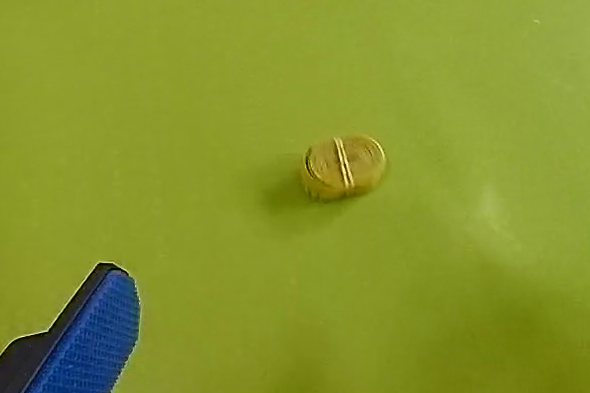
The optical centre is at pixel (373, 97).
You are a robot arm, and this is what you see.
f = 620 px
Estimate the camera-relative 3D coordinates of the small yellow roll. Units: m. Axes: x right, y down, z forward. [-0.015, 0.022, 0.220]
